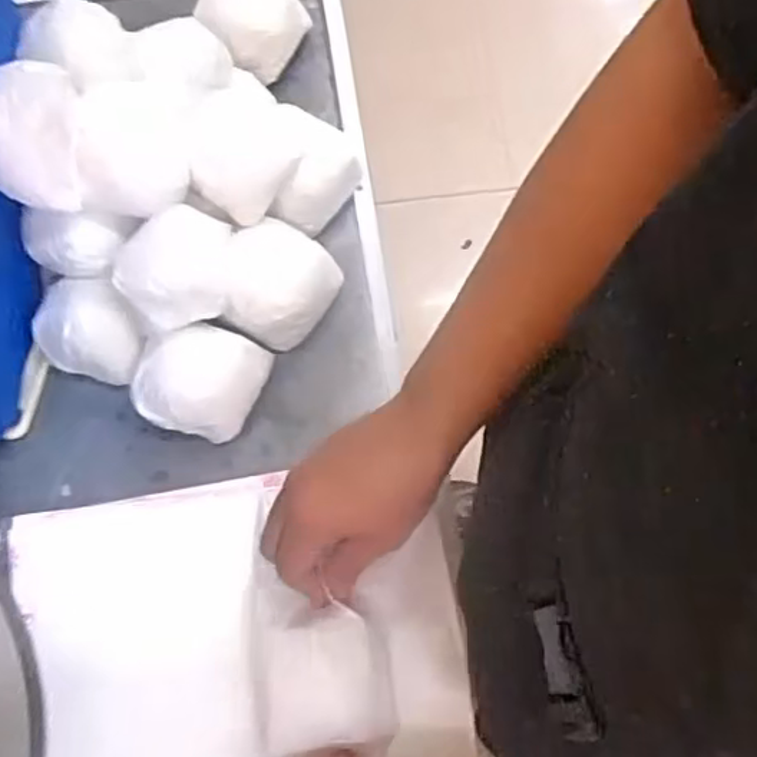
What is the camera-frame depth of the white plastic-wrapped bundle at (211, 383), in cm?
55.0
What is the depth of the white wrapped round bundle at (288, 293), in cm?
58.3
